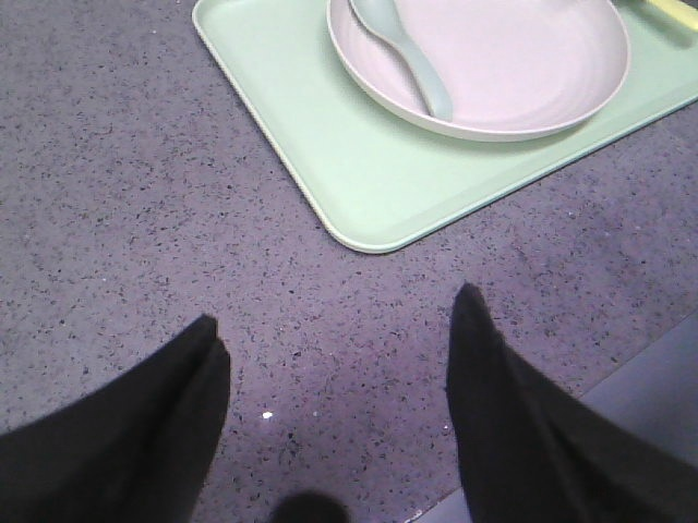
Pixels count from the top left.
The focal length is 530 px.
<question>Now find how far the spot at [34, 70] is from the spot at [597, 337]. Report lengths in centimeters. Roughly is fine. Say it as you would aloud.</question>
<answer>forty-two centimetres</answer>
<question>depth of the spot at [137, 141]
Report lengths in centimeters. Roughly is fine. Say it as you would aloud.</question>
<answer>thirty-six centimetres</answer>
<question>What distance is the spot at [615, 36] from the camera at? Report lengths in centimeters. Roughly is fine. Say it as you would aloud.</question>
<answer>forty-one centimetres</answer>
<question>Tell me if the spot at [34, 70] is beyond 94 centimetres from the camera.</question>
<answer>no</answer>
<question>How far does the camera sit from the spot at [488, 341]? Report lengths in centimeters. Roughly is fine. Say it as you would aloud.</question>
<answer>ten centimetres</answer>
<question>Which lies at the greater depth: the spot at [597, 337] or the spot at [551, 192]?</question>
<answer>the spot at [551, 192]</answer>
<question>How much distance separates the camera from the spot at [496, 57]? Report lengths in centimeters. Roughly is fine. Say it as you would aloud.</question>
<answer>forty-two centimetres</answer>
